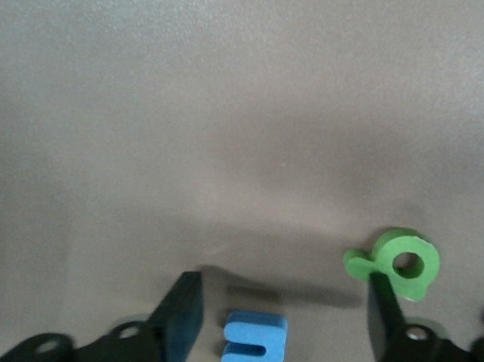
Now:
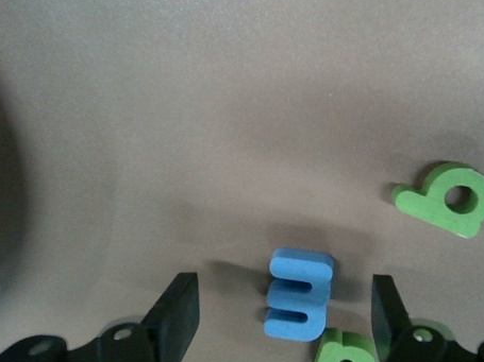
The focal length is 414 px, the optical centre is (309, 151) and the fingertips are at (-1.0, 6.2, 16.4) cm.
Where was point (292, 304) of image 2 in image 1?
out of view
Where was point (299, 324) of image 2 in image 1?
out of view
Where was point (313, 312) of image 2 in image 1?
out of view
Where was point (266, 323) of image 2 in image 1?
out of view
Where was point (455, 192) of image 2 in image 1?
[403, 258]
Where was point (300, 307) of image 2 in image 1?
out of view
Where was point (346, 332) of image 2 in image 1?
out of view
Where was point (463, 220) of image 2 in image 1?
[410, 284]
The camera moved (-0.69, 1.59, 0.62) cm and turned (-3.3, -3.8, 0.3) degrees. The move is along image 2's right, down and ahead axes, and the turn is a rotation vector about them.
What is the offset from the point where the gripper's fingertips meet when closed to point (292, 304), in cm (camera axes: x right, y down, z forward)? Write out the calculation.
Same point in image 1: out of view, so can't triangulate
Depth by eye ≈ 16.0 cm
Right of the camera = (x − centre x) × depth / focal length = (292 − 309) × 16.0 / 414 = -0.7 cm
Down from the camera = (y − centre y) × depth / focal length = (304 − 151) × 16.0 / 414 = 5.9 cm
From the fingertips = (right, down, depth) − fingertips = (-0.7, 5.9, 16.0) − (-1.0, 6.2, 16.4) = (0.3, -0.3, -0.4) cm
Would closing now pinch that exact spot? yes
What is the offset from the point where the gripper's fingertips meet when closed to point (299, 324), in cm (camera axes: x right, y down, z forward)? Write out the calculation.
Same point in image 1: out of view, so can't triangulate
Depth by eye ≈ 16.3 cm
Right of the camera = (x − centre x) × depth / focal length = (299 − 309) × 16.3 / 414 = -0.4 cm
Down from the camera = (y − centre y) × depth / focal length = (324 − 151) × 16.3 / 414 = 6.8 cm
From the fingertips = (right, down, depth) − fingertips = (-0.4, 6.8, 16.3) − (-1.0, 6.2, 16.4) = (0.6, 0.6, -0.1) cm
Would closing now pinch that exact spot? yes
